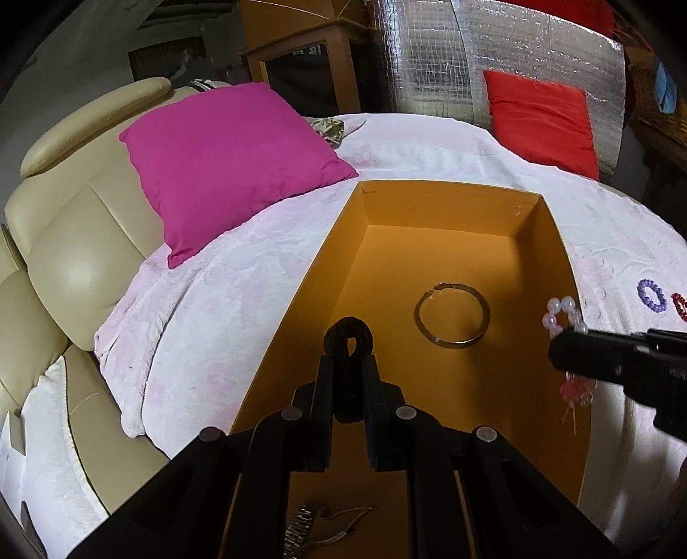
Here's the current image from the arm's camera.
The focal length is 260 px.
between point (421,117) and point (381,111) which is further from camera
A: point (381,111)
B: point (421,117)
A
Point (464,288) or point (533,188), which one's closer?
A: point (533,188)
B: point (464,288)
B
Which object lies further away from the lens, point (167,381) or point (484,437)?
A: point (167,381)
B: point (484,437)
A
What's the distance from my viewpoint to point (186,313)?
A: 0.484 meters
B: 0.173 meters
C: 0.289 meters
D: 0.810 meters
C
